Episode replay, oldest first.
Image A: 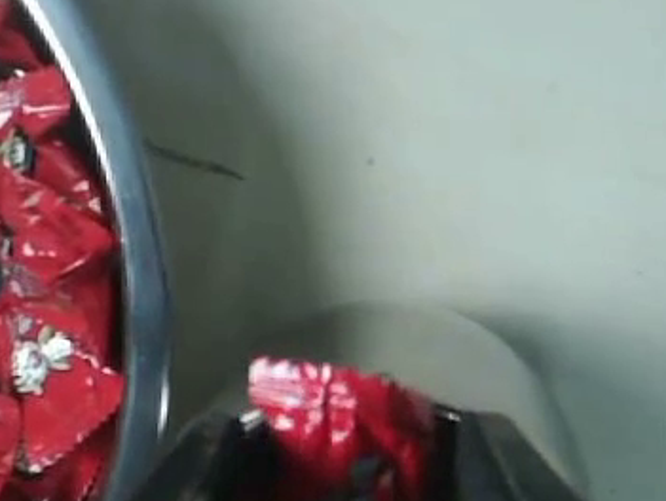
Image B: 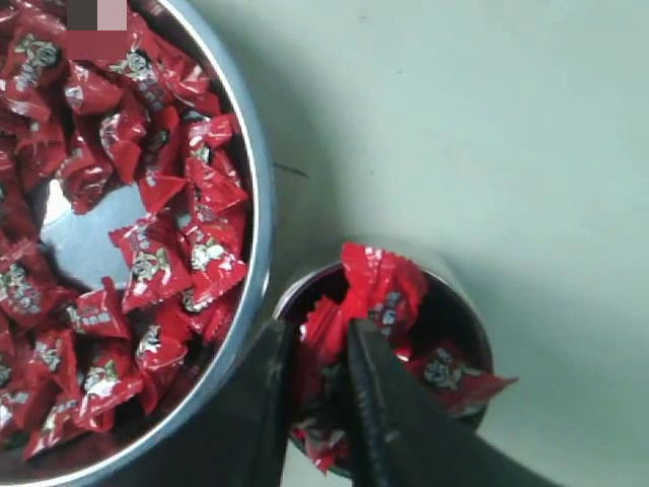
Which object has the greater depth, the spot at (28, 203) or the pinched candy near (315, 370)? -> The spot at (28, 203)
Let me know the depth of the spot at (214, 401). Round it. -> 8 centimeters
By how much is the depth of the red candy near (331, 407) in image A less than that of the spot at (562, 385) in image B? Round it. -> 10 centimeters
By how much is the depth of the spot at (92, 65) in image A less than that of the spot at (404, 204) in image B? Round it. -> 5 centimeters
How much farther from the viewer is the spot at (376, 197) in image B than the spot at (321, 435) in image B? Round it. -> 12 centimeters
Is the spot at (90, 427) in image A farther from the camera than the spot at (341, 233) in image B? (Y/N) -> N
